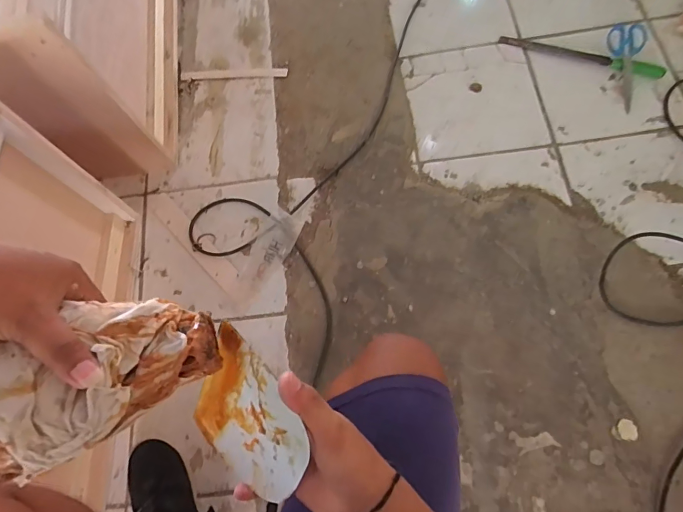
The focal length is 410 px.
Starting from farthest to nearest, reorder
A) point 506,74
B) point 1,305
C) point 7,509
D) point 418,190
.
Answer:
1. point 506,74
2. point 418,190
3. point 7,509
4. point 1,305

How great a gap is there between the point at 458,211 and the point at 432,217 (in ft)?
0.189

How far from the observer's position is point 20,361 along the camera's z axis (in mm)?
252

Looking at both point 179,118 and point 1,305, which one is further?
point 179,118

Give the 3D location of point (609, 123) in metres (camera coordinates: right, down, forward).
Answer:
(0.601, -0.297, 0.917)

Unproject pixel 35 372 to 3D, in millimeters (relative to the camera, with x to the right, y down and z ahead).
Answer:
(-188, 72, 252)

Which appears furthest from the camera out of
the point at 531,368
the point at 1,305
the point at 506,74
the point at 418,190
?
the point at 506,74

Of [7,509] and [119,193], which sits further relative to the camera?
[119,193]

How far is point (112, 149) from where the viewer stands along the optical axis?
0.869 metres

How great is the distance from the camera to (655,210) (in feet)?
2.756

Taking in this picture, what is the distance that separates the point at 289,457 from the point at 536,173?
31.97 inches

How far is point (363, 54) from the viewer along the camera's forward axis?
101.8cm

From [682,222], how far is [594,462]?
510 mm

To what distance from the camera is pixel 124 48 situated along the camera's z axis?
2.722ft

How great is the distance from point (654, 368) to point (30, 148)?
1.103m

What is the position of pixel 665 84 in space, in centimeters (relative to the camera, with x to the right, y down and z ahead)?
(74.1, -39.2, 93.5)

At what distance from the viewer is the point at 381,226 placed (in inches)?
33.42

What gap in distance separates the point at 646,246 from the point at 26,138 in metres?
1.119

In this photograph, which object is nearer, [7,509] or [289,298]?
[7,509]

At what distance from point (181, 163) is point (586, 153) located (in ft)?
2.957

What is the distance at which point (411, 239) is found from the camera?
0.833 m

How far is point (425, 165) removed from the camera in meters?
0.914

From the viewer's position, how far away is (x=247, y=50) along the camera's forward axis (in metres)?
1.036
